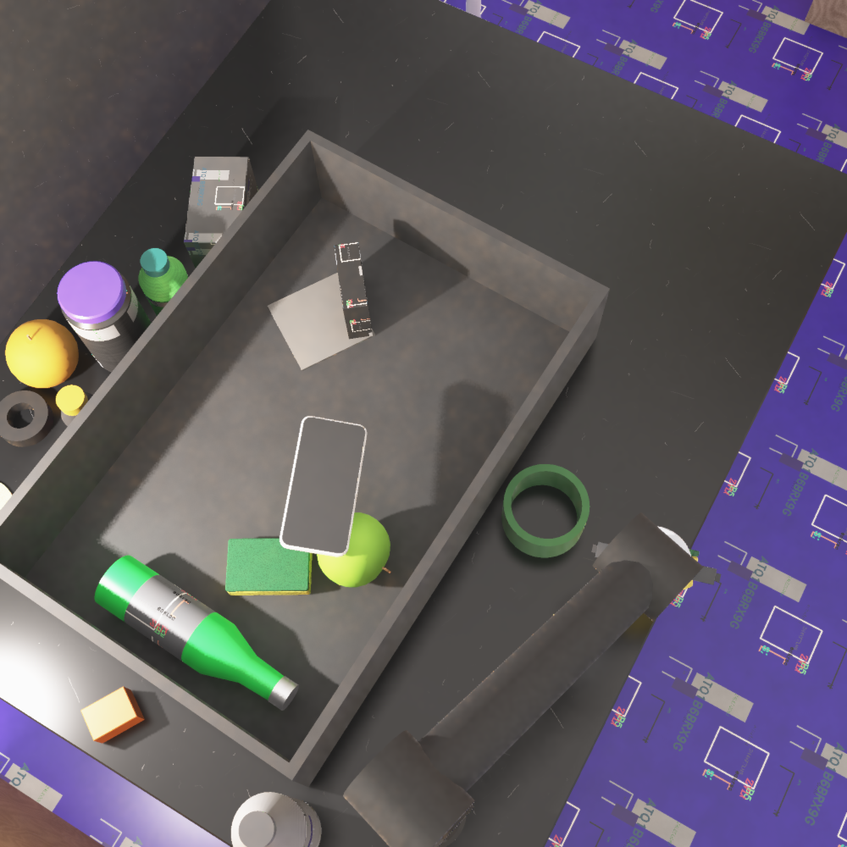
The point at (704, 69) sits 2.36 m from the camera.
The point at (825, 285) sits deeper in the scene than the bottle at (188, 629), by 1.07 m.
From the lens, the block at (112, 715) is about 1.08 m away.
